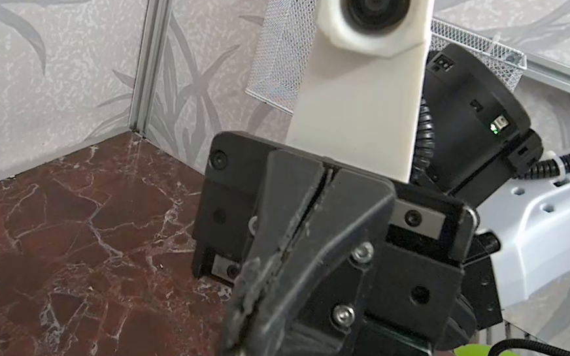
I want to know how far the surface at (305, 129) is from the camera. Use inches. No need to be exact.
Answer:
Approximately 7 inches.
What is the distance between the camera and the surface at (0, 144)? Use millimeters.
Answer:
Approximately 640 millimeters.
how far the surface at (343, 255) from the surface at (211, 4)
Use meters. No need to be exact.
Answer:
Approximately 0.76 meters.
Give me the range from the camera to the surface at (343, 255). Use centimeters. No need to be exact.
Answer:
Approximately 13 centimeters.
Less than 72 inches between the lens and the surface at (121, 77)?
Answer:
Yes.
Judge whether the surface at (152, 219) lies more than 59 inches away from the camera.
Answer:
No.
